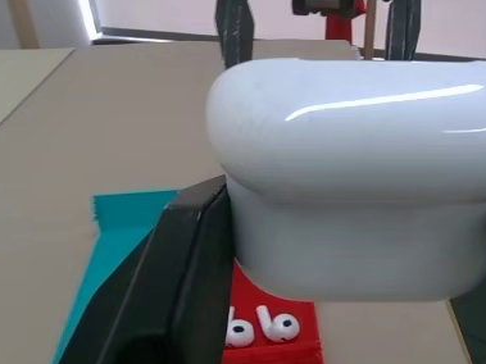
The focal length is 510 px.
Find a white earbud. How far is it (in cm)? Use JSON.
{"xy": [281, 328], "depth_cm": 26.2}
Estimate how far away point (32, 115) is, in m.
0.512
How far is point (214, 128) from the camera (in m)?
0.080
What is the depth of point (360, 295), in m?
0.095
